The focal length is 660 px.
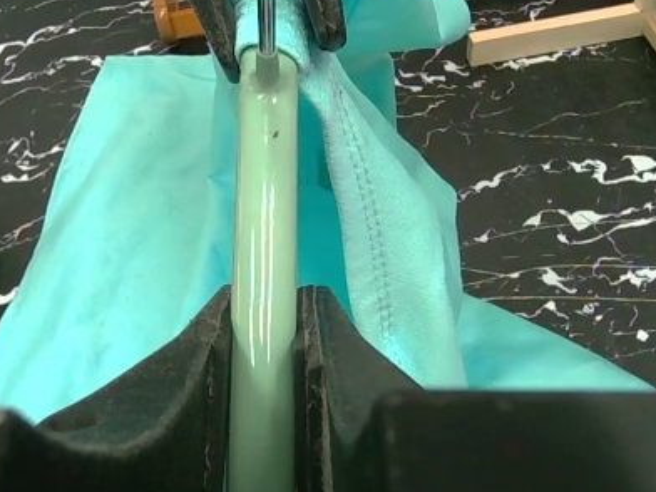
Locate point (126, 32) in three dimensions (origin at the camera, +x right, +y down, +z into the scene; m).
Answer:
(-0.175, -0.185, 0.559)

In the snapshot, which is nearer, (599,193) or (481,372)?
(481,372)

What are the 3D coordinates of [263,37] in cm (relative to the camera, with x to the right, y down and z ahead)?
(-1.3, -4.1, 12.7)

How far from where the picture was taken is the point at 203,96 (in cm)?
49.4

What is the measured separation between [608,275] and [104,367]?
0.294 meters

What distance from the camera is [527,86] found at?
474 millimetres

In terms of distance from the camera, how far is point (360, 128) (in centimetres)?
15.2

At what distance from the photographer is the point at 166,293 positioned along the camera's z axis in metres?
0.400

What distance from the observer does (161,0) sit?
20.49 inches

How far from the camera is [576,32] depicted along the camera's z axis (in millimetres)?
480

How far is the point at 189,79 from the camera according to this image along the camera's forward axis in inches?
19.95

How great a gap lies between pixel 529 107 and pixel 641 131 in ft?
0.243

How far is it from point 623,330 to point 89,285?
31.4 cm

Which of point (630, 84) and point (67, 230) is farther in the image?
point (630, 84)

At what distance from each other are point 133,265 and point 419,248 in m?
0.290

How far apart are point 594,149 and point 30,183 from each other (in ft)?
1.295

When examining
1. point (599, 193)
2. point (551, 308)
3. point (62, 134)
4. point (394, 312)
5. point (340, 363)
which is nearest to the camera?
point (340, 363)

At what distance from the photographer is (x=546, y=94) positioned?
0.468m

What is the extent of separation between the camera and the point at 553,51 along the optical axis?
490mm

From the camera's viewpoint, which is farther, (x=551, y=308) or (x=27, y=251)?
(x=27, y=251)

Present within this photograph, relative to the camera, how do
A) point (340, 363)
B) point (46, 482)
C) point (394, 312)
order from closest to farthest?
1. point (46, 482)
2. point (340, 363)
3. point (394, 312)

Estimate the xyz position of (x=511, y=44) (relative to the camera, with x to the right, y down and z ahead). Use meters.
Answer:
(0.134, -0.148, 0.479)

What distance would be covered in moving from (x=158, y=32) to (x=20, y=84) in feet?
0.401
